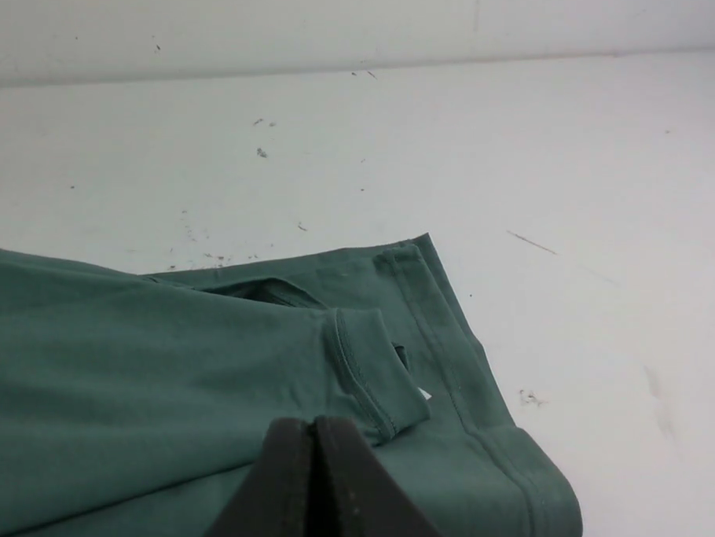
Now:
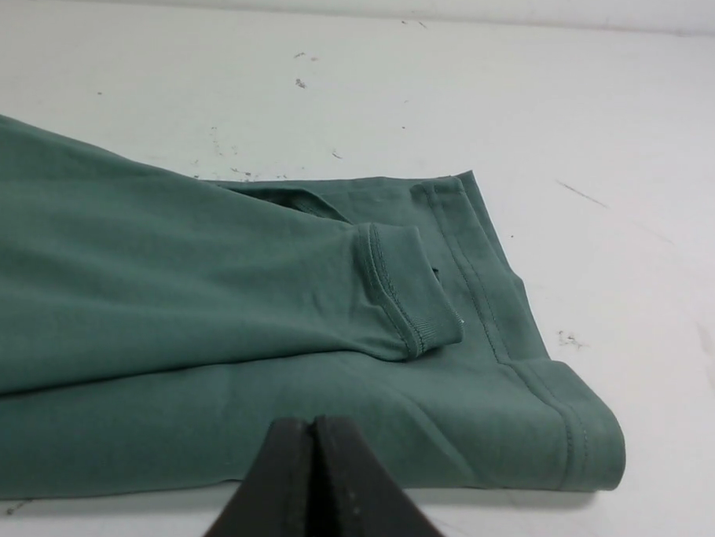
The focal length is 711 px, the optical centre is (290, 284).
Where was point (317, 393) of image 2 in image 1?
hidden
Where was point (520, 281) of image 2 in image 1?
[479, 345]
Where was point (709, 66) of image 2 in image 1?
[645, 87]
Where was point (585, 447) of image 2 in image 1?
[545, 517]
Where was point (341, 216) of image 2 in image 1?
[311, 297]
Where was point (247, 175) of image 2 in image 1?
[220, 260]
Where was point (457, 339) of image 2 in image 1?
[425, 417]
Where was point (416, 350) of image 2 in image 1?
[389, 434]
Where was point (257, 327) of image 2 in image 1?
[241, 435]
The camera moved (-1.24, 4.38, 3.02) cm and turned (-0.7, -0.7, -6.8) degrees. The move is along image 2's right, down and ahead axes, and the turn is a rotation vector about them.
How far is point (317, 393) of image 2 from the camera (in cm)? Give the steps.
In image 1: hidden, so can't triangulate
Depth by eye ≈ 27.5 cm
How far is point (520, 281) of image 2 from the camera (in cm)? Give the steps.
In image 1: (479, 345)
Lens distortion: small
With the camera's turn undone = (479, 345) rotated by (0.7, 0.7, 6.8) degrees = (480, 359)
Disparity in y = 359 - 281 = 78 px
Pixels from centre = 359 - 284 = 75 px
Depth = (focal length · move down - pixels from centre · move ahead) / disparity = (711 · 4.38 - 75 · 3.02) / 78 = (3114.18 - 226.5) / 78 = 2887.68 / 78 = 37.0 cm
